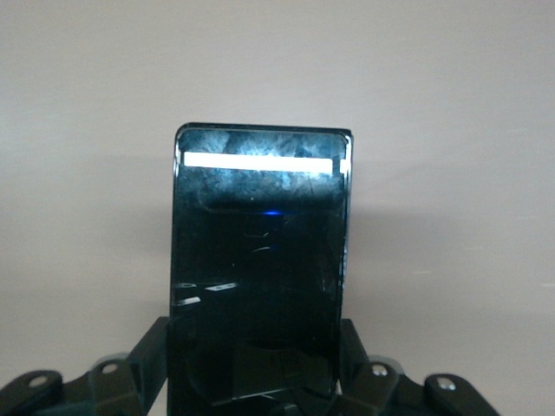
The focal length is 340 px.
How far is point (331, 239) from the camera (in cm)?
13.6
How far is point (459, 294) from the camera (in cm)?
20.3
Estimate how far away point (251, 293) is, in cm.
13.7
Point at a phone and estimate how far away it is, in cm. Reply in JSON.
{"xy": [261, 191], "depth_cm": 13.4}
